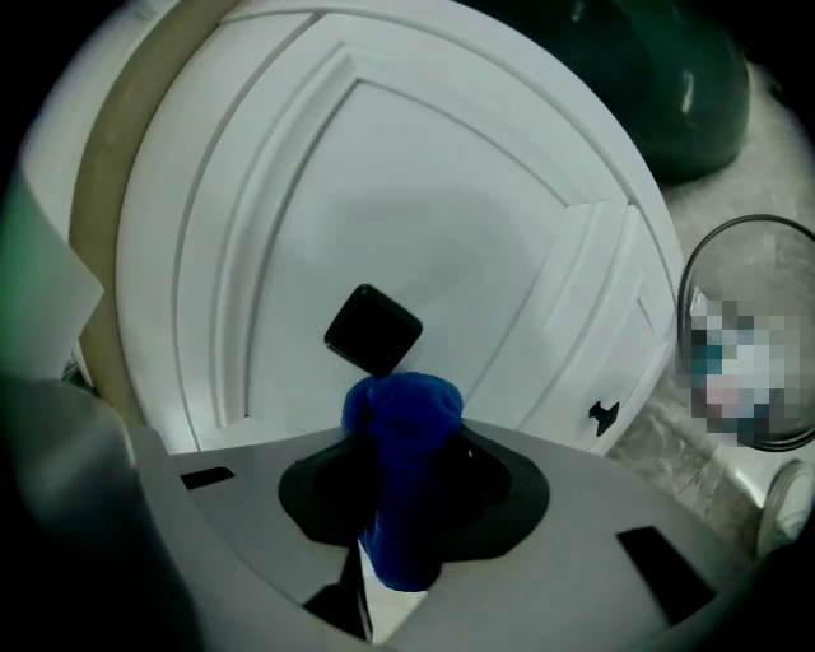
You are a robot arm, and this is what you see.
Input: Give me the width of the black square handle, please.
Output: 0.030 m.
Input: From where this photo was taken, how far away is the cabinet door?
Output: 0.074 m.
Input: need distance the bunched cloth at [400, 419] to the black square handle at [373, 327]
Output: 0.046 m.
